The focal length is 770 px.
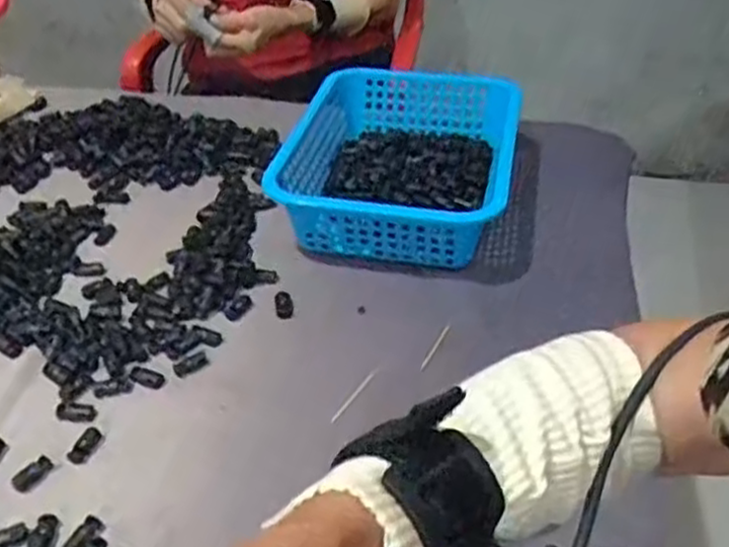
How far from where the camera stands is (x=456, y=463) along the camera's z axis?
251 mm

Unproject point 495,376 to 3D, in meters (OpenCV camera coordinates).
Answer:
(0.049, 0.039, 0.290)

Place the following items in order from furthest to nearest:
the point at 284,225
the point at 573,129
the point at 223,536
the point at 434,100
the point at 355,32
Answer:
1. the point at 355,32
2. the point at 573,129
3. the point at 434,100
4. the point at 284,225
5. the point at 223,536

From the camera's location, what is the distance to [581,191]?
1.166m

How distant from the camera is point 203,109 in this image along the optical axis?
106.6cm

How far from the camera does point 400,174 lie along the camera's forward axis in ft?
2.598

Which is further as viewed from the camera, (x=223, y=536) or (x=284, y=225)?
(x=284, y=225)

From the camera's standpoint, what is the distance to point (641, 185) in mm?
1866

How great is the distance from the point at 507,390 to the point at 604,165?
0.924 meters

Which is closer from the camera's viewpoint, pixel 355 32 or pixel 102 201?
pixel 102 201

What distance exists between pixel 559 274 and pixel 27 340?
0.842 m

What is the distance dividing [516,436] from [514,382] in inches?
0.87

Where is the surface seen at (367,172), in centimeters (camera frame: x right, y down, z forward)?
(0.4, -10.5, 79.4)

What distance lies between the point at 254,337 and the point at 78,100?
1.746 ft

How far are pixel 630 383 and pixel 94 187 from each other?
2.266ft

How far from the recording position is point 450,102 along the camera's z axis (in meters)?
0.877

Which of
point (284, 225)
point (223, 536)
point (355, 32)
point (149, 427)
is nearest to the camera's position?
point (223, 536)

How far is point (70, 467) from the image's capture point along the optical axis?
0.542 m

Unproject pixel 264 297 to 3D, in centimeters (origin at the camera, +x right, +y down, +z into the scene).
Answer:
(-8.9, 2.2, 68.4)

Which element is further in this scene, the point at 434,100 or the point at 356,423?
the point at 434,100

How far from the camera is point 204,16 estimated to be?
3.344 feet

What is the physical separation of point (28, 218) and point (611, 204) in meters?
0.850

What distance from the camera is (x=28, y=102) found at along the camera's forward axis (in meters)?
1.005
